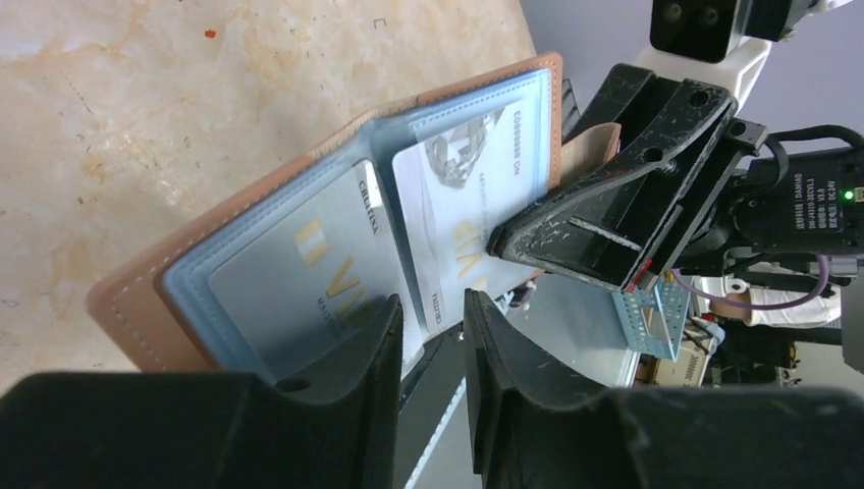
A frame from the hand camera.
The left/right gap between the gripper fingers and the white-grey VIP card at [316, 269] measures 3 cm left.
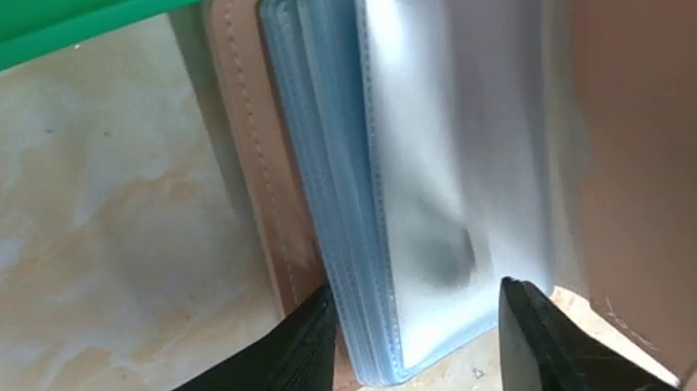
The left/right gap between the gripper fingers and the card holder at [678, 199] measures 6 cm right.
